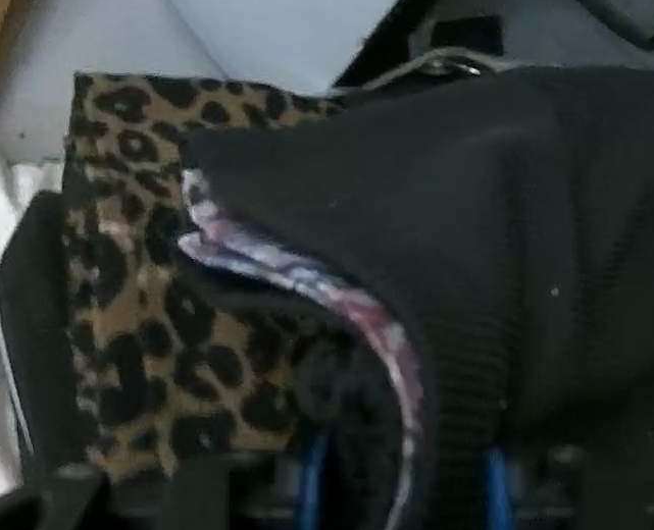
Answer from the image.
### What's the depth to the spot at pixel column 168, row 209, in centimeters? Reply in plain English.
The spot at pixel column 168, row 209 sits 27.6 centimeters from the camera.

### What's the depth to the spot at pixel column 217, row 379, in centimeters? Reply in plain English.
The spot at pixel column 217, row 379 sits 24.9 centimeters from the camera.

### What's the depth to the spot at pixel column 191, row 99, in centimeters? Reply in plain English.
The spot at pixel column 191, row 99 sits 35.2 centimeters from the camera.

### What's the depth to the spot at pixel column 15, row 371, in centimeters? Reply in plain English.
The spot at pixel column 15, row 371 sits 27.0 centimeters from the camera.

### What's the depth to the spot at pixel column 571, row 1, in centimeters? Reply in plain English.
The spot at pixel column 571, row 1 sits 62.4 centimeters from the camera.

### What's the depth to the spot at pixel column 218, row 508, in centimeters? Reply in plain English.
The spot at pixel column 218, row 508 sits 8.7 centimeters from the camera.

